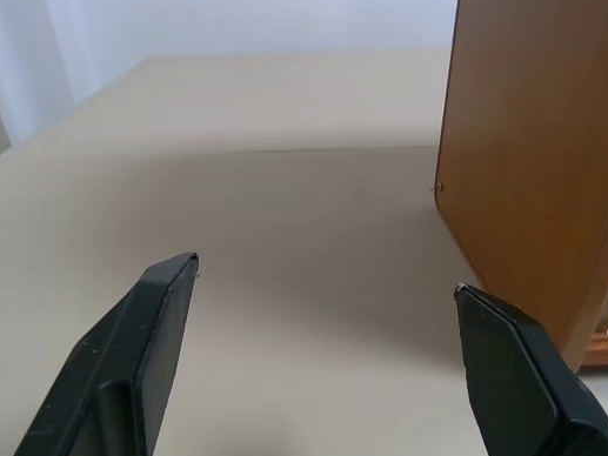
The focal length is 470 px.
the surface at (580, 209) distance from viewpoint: 14.6 centimetres
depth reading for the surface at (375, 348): 19.2 centimetres
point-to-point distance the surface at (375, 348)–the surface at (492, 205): 8.8 centimetres
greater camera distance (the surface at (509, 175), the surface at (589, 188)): the surface at (509, 175)
